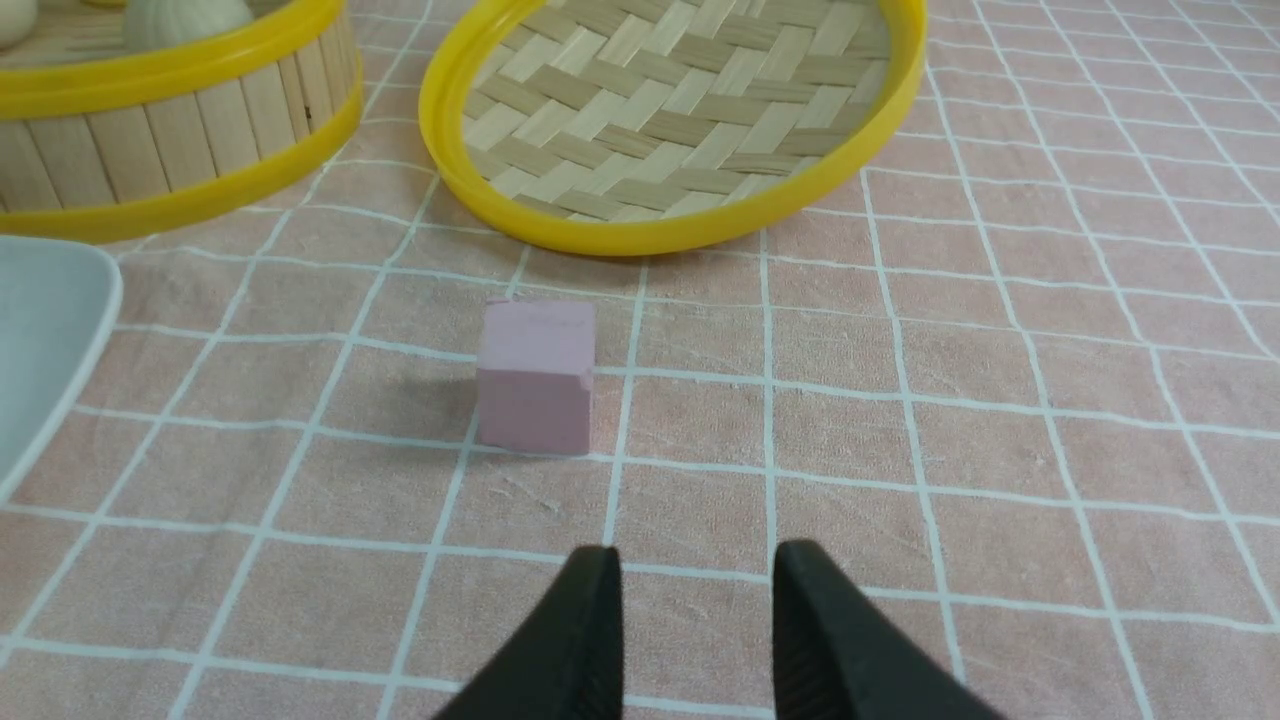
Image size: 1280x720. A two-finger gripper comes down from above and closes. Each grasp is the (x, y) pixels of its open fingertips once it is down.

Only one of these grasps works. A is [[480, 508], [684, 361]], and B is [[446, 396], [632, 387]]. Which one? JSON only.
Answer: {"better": "B", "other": "slips"}

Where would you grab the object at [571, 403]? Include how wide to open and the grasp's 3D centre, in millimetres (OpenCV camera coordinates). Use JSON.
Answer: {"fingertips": [[450, 396], [626, 399]], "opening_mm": 56, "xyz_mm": [-38, 7, 290]}

